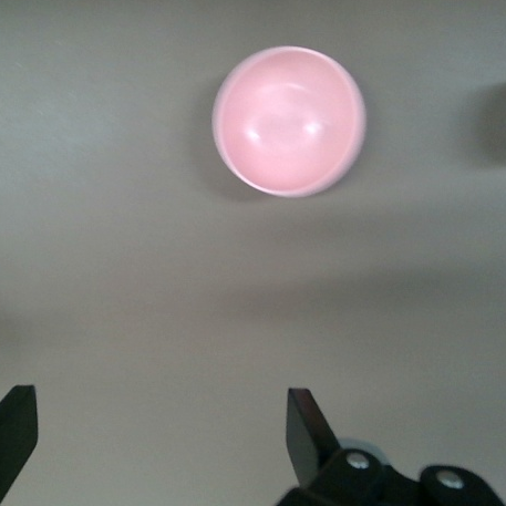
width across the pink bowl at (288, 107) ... 141 mm
